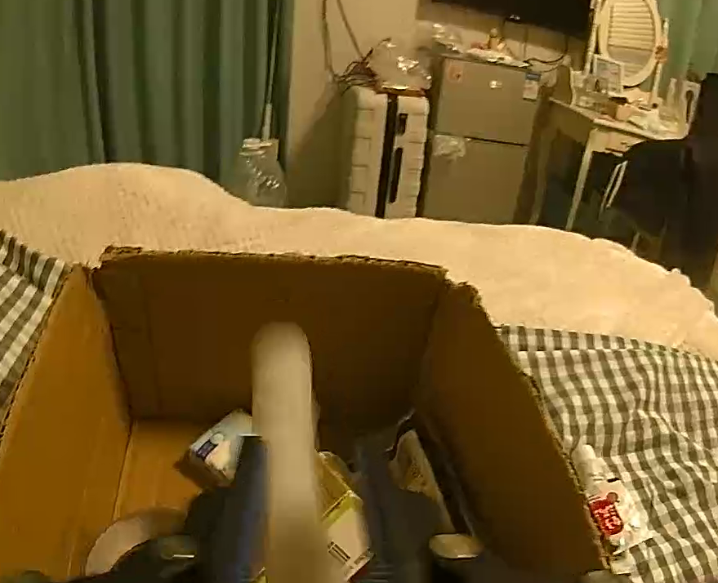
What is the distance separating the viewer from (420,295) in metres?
0.291

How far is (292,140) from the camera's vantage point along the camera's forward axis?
2.113 meters

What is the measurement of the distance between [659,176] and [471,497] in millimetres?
1617

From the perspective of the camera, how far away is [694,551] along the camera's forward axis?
28.8 centimetres

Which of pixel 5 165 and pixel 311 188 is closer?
pixel 5 165

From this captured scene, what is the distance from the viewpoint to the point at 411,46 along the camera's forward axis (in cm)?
191.5

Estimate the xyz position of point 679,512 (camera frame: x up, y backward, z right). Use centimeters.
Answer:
(-17.2, -32.2, 26.9)

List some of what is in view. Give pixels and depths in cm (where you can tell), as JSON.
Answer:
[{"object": "pale tube", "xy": [300, 501]}, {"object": "bedspread", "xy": [680, 420], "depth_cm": 40.6}, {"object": "open cardboard box", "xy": [67, 420], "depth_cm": 21.7}]

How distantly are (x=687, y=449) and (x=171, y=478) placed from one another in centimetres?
43.6

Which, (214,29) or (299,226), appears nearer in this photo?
(299,226)

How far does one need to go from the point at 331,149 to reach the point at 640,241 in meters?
1.322

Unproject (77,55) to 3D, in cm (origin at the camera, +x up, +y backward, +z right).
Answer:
(102.8, -170.9, -115.2)

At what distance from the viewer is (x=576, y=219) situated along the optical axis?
6.292ft

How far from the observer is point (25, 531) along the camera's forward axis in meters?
0.153

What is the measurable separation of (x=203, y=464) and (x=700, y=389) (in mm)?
468

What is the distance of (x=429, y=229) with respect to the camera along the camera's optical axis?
2.105 feet

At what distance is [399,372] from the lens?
32.1cm

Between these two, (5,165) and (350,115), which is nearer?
(5,165)
